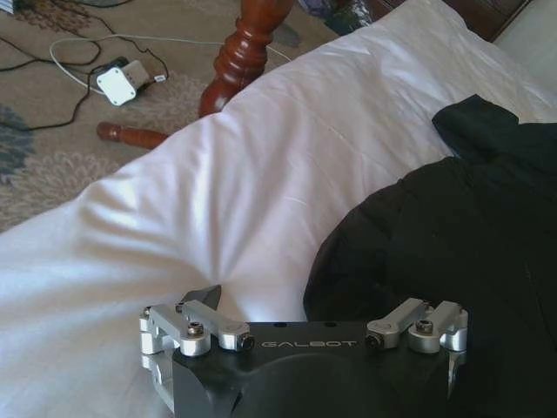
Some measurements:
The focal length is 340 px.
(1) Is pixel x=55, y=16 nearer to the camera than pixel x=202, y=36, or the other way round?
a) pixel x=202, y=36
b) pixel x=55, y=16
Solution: b) pixel x=55, y=16
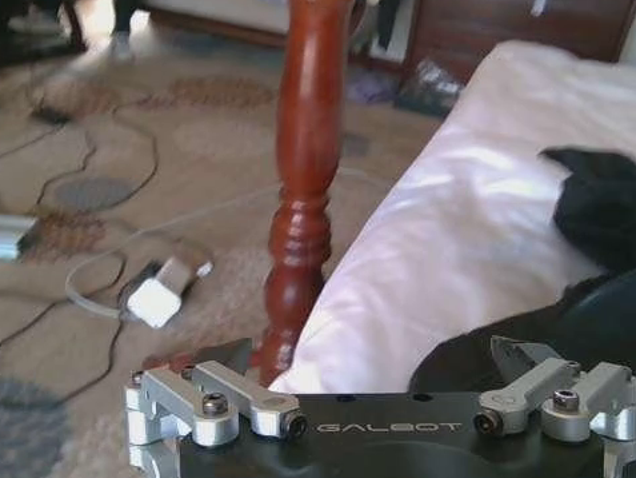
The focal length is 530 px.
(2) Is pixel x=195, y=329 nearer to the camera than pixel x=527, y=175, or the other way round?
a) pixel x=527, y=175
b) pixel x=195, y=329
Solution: a) pixel x=527, y=175
